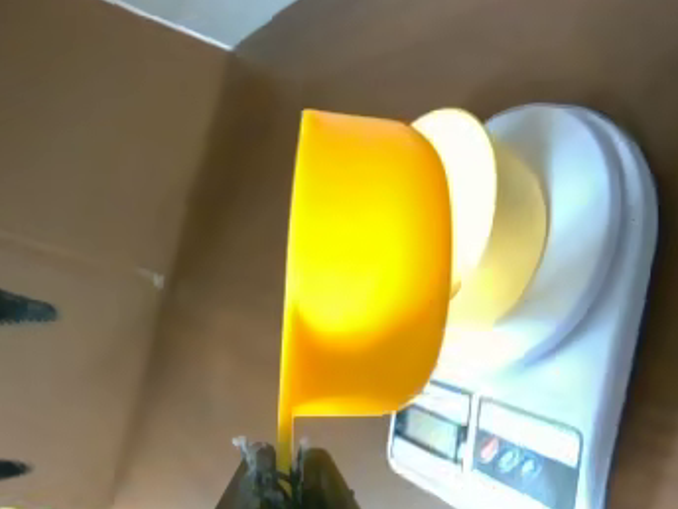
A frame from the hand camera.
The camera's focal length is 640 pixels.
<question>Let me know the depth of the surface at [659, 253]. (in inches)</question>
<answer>12.0 inches</answer>
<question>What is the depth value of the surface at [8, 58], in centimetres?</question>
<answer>95.5 centimetres</answer>
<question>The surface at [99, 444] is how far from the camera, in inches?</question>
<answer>40.4 inches</answer>
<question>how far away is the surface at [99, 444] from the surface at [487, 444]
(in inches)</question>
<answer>34.0 inches</answer>
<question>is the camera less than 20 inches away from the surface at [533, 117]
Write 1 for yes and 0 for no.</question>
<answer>1</answer>
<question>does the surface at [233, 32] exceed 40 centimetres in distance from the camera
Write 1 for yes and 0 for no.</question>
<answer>1</answer>
